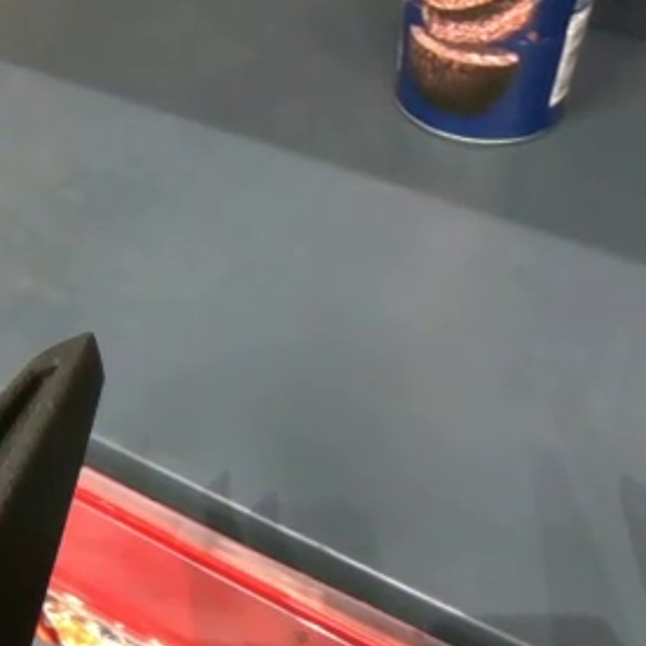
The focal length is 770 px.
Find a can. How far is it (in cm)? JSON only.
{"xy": [497, 15], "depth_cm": 25.6}
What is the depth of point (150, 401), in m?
0.214
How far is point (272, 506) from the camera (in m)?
0.198
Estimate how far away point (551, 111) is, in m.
0.288
